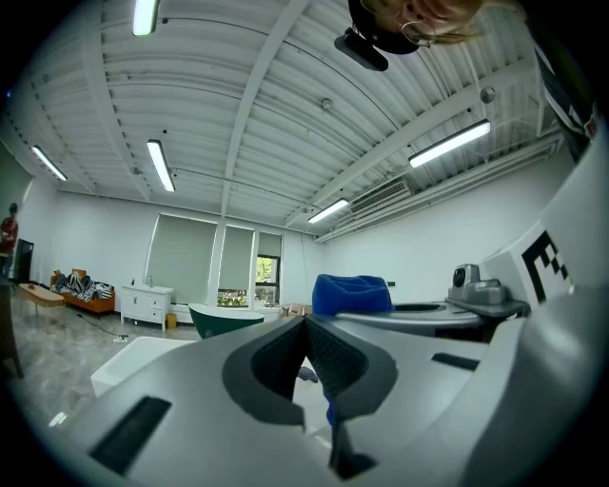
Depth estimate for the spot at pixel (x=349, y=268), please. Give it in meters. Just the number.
3.9
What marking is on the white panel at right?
A black, blocky square-patterned marker
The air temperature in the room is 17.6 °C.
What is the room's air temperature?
17.6 °C
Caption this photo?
Gripper's fisheye view of a bright white room
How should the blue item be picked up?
Grip it gently but firmly around its sides, since it looks soft.
